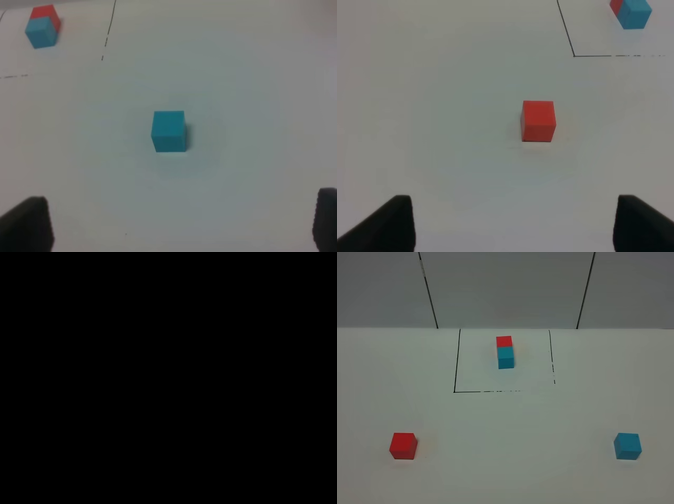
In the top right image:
The remaining forward travel before the fingers are even with the red cube at <538, 121> is 0.24 m.
The left-right offset of the red cube at <538, 121> with respect to the end effector is 0.03 m to the right.
